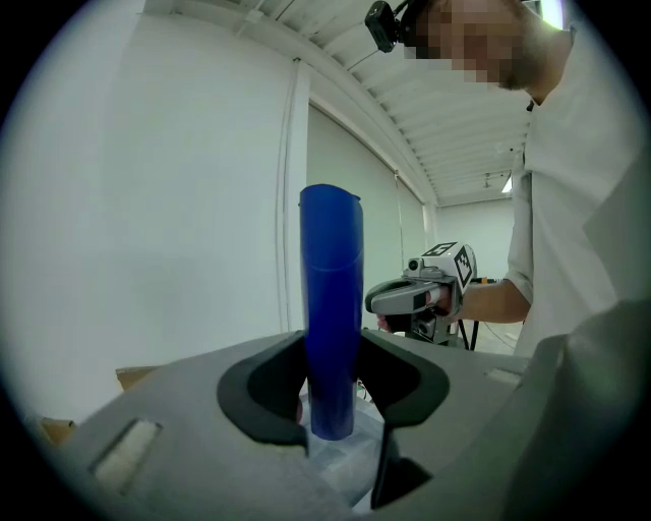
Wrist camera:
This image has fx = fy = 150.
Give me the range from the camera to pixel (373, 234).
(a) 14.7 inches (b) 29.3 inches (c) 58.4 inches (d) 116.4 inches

(c)

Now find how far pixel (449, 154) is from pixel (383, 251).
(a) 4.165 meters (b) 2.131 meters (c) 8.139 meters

(b)

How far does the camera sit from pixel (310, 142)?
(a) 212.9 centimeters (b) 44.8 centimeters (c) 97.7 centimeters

(c)

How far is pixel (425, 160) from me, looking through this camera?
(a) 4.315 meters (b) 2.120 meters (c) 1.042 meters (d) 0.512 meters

(b)

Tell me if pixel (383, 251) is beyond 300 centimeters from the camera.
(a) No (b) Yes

(a)

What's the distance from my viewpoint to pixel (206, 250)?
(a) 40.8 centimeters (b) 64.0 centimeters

(a)

